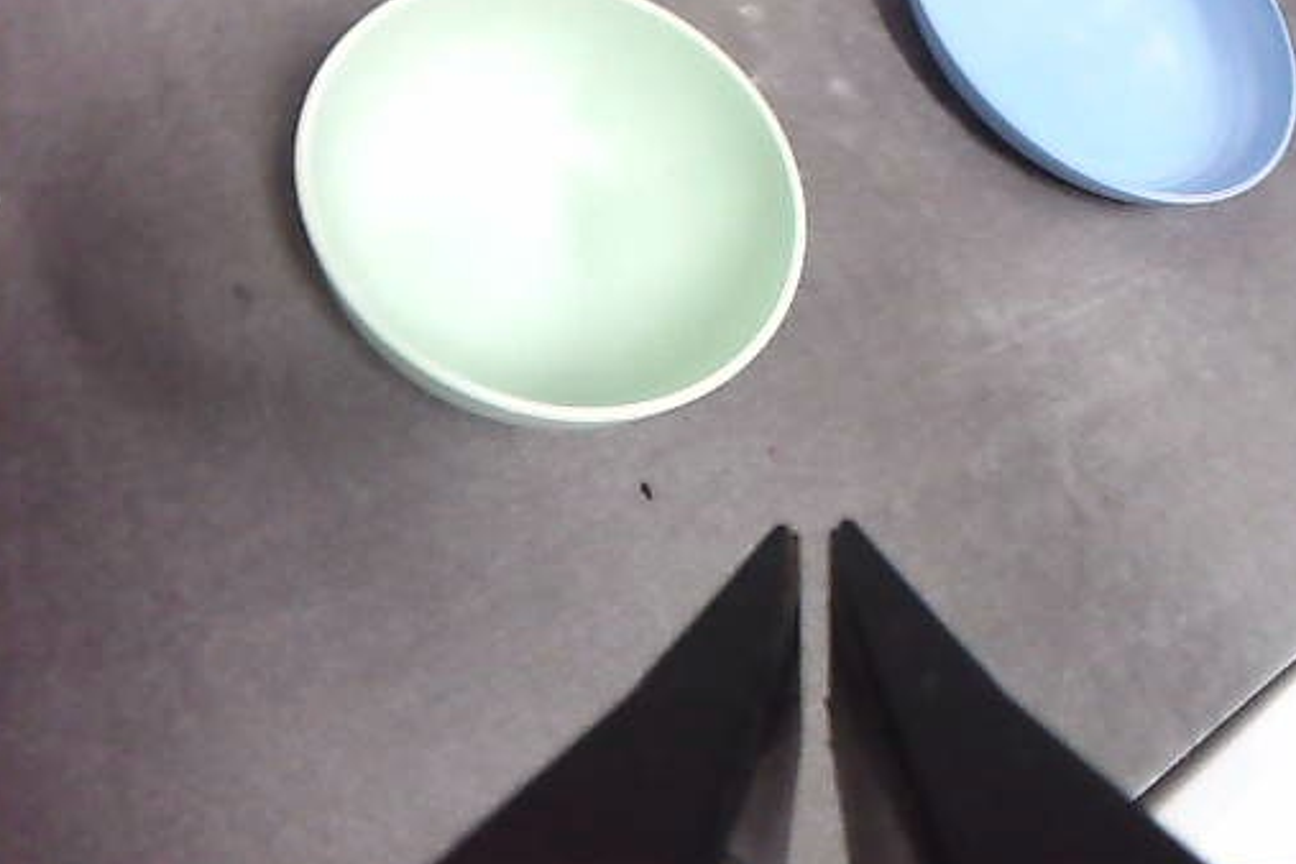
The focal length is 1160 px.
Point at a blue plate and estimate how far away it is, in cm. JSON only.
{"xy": [1090, 3], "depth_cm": 52.3}
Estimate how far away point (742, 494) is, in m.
0.36
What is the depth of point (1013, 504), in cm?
39.7
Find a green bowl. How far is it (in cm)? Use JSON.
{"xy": [550, 195], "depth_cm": 36.5}
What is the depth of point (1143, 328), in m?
0.46
